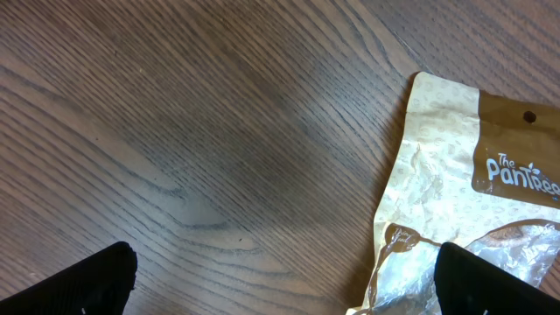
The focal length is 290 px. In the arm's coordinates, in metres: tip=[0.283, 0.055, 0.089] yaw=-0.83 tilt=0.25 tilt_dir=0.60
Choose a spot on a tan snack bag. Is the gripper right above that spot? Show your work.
Tan snack bag: at (471, 196)
Where the gripper would land: (275, 176)
Error right in the image ≈ 0.138 m
Error up in the image ≈ -0.014 m
Image right, in the arm's axes = (cos(yaw), sin(yaw)) = (cos(-0.83), sin(-0.83)) = (0.675, -0.738)
Image up, in the arm's axes = (-sin(yaw), cos(yaw)) = (0.738, 0.675)
Move = error right × image right + error up × image up = 0.138 × (0.675, -0.738) + (-0.014) × (0.738, 0.675) = (0.083, -0.111) m
New position = tip + move = (0.283, 0.055) + (0.083, -0.111) = (0.366, -0.056) m
Length of the move = √(0.083² + (-0.111)²) = 0.139 m
Lined up (within 0.02 m)? 0.139 ≥ 0.02, so no
